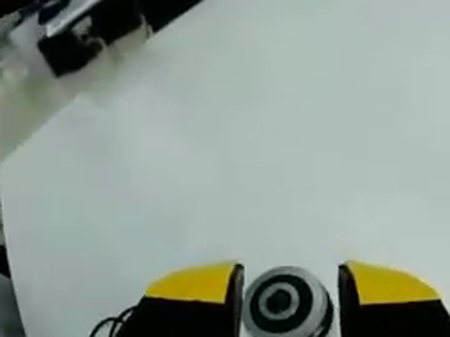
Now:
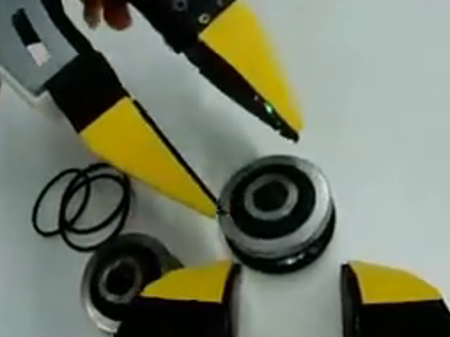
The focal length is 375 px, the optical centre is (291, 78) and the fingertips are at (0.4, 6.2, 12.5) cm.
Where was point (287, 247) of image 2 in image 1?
out of view
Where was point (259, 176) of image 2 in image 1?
[267, 287]
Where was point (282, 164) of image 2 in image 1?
[282, 274]
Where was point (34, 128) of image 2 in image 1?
[47, 283]
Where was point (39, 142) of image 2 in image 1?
[58, 295]
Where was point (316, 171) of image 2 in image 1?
[309, 276]
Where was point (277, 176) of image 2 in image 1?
[281, 284]
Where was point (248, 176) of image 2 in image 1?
[259, 288]
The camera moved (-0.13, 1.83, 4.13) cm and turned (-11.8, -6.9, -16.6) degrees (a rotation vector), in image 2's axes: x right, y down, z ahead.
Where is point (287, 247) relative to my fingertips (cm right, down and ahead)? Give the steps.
Match in image 1: out of view, so can't triangulate
Estimated depth ≈ 11.4 cm
Right of the camera ≈ -0.1 cm
Down from the camera ≈ 5.5 cm
From the fingertips = (right, down, depth) − fingertips = (-0.1, 5.5, 11.4) − (0.4, 6.2, 12.5) = (-0.5, -0.7, -1.1) cm
Between the fingers? yes
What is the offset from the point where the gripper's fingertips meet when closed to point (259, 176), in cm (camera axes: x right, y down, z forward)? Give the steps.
Match in image 1: (267, 287)
Lens distortion: too large to triangulate
Estimated depth ≈ 13.6 cm
Right of the camera = (x − centre x) × depth ÷ focal length = (259 − 291) × 13.6 ÷ 375 = -1.2 cm
Down from the camera = (y − centre y) × depth ÷ focal length = (176 − 78) × 13.6 ÷ 375 = 3.6 cm
From the fingertips = (right, down, depth) − fingertips = (-1.2, 3.6, 13.6) − (0.4, 6.2, 12.5) = (-1.6, -2.6, 1.1) cm
Between the fingers? no
